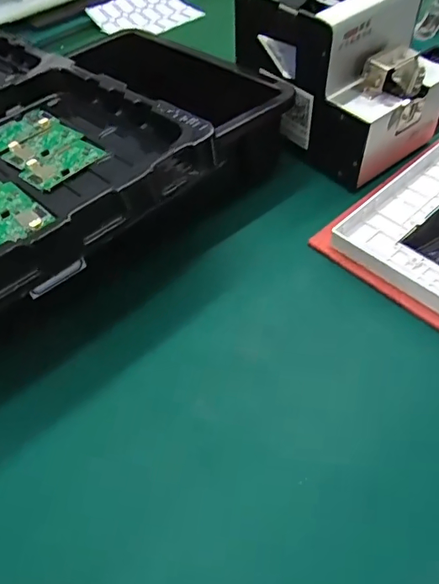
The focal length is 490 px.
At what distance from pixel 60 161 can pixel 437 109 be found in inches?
14.79

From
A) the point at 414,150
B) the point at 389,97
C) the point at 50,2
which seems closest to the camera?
the point at 389,97

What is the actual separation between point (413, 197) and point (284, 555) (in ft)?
1.120

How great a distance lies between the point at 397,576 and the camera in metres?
0.306

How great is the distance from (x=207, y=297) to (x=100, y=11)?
59.0 centimetres

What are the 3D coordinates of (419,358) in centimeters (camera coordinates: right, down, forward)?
(16.0, 5.4, 39.5)

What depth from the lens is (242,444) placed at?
37.7cm

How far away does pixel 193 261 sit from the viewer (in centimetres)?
44.5

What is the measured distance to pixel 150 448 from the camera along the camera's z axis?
0.365 metres

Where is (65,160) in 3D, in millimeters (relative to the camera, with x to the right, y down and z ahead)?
(-130, -110, 410)

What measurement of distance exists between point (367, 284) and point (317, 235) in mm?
67

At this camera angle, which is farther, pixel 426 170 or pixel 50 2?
pixel 50 2

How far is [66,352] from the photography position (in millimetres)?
383

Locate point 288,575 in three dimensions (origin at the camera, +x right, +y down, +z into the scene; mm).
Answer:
(46, 187, 317)

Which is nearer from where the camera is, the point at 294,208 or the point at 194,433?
the point at 194,433

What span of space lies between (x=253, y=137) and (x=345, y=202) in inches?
4.63

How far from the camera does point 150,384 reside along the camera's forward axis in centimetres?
38.7

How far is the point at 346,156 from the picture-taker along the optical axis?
0.478 m

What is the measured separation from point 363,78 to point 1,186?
0.339m

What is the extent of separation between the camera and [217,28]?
3.407ft

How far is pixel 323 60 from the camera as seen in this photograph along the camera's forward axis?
0.439m

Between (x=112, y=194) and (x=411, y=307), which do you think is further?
(x=411, y=307)

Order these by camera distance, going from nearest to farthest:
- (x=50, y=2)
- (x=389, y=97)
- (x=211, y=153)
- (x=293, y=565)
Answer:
(x=293, y=565)
(x=211, y=153)
(x=389, y=97)
(x=50, y=2)
